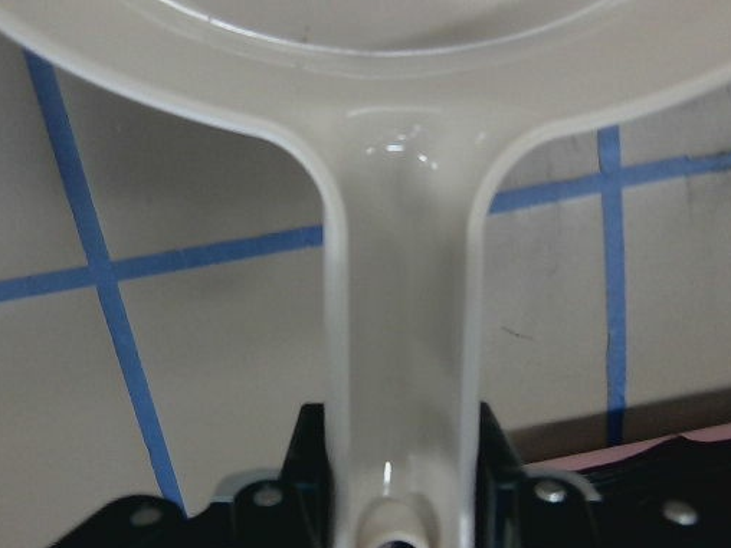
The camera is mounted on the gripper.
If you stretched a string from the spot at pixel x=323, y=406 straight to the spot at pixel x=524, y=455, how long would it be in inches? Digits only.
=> 9.6
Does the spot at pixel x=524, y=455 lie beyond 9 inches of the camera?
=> yes
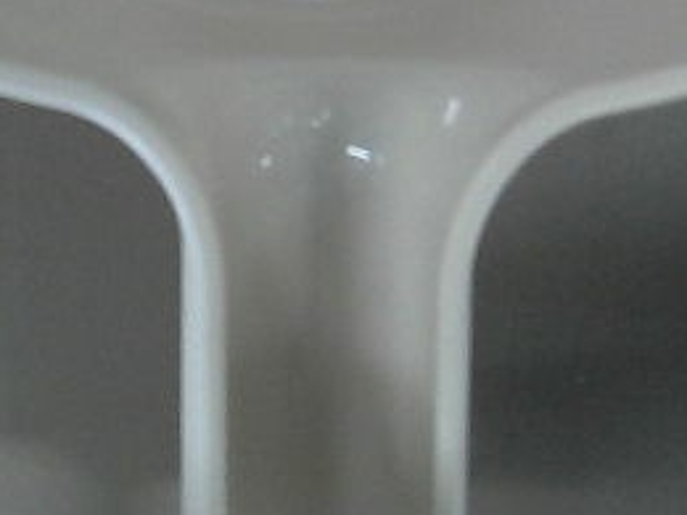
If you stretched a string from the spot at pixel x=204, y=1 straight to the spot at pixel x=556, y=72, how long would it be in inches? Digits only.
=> 2.3
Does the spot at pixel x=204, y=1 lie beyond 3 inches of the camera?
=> yes
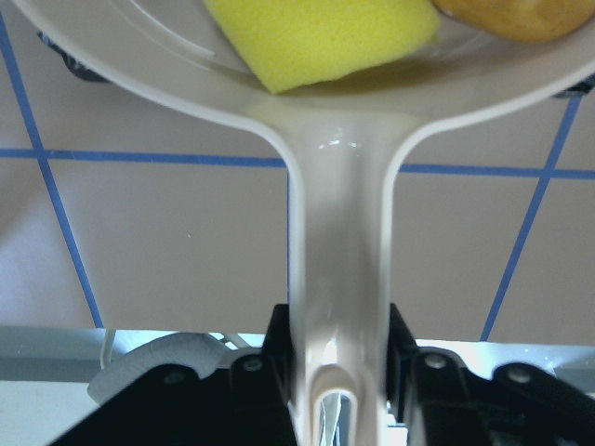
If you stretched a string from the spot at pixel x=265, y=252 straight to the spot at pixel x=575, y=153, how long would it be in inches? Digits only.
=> 12.3
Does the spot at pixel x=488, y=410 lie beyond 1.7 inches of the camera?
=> yes
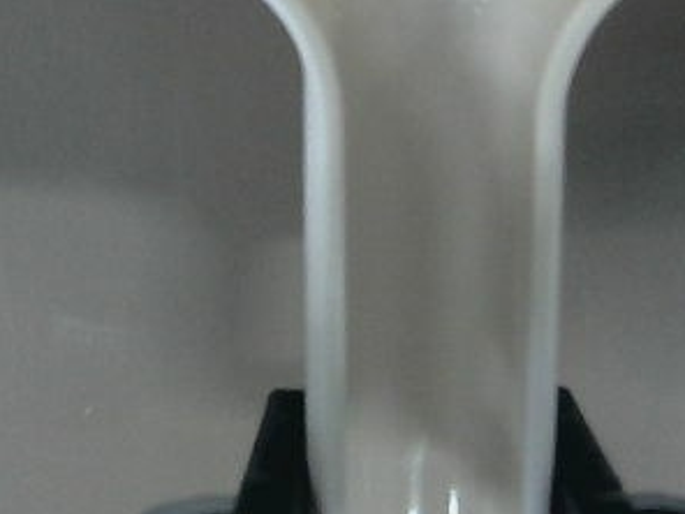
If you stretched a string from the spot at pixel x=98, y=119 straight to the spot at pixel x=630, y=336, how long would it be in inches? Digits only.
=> 4.4
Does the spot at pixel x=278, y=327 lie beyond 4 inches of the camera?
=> yes
